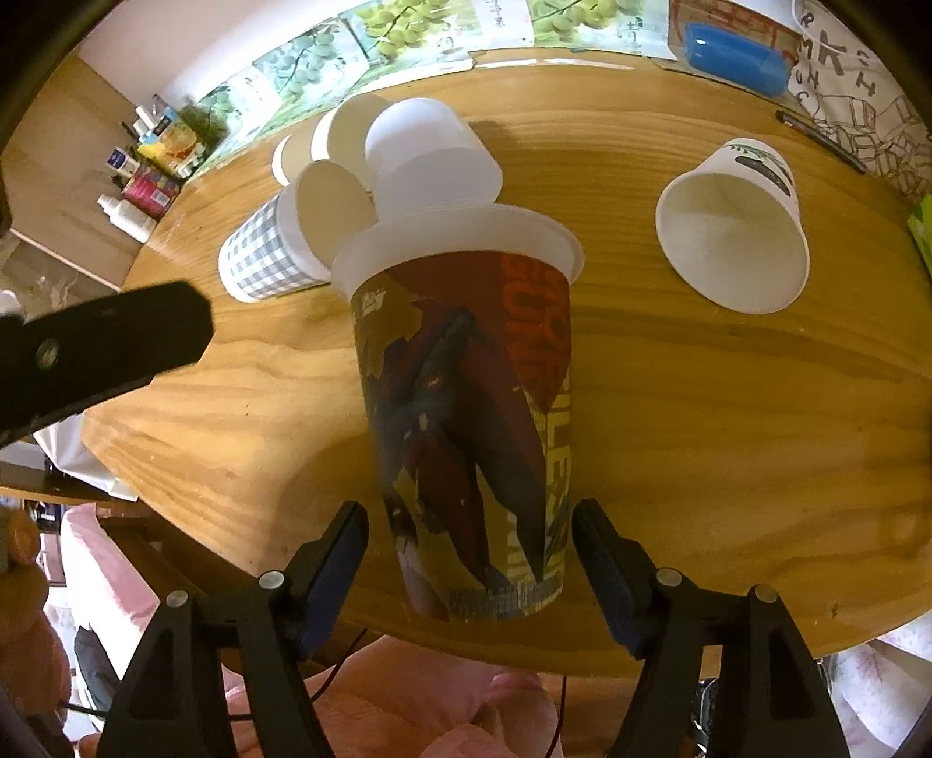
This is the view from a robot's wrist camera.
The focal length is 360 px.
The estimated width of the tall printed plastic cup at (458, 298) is 0.056 m.
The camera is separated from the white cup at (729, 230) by 0.107 m.
